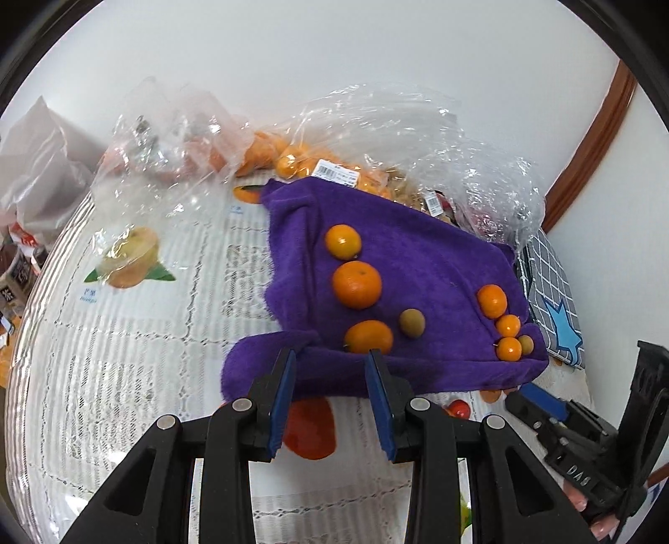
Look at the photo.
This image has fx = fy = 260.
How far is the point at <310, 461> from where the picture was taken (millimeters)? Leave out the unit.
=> 139
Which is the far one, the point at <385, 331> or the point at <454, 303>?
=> point at <454, 303>
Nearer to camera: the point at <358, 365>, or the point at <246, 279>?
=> point at <358, 365>
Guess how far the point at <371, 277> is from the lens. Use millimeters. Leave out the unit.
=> 208
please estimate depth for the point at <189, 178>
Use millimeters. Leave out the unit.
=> 213
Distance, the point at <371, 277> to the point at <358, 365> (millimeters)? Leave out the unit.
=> 79
